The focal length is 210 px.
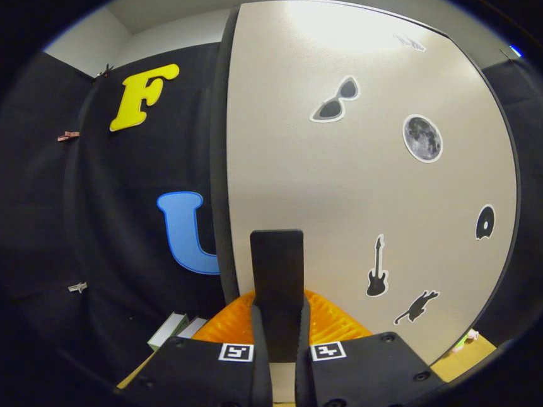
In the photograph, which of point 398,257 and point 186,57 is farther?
point 186,57

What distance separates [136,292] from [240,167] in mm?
845

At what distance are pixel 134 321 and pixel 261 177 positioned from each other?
1.043 meters

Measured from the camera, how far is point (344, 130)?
0.527ft

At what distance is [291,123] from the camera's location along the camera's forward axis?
0.163 metres

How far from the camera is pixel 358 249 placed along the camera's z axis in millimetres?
164

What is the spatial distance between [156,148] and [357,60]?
69.0 cm

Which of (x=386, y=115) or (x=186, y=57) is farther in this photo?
(x=186, y=57)

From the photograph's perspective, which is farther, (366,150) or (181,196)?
(181,196)

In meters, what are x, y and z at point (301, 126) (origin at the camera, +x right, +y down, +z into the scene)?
(0.024, -0.075, 0.163)

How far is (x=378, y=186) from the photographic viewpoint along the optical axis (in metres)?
0.161

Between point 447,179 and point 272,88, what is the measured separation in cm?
20.2

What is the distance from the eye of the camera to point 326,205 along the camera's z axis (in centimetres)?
16.4

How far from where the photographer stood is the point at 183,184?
0.628 m

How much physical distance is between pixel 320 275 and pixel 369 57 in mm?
264

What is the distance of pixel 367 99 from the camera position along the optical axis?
0.156m

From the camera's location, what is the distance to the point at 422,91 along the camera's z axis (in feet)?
0.488

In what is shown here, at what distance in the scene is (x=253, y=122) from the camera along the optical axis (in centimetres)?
16.4

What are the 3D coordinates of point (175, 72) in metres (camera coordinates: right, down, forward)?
(-0.402, -0.612, 0.611)

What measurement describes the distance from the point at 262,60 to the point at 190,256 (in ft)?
2.105

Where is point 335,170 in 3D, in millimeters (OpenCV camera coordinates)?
(53, -31, 163)
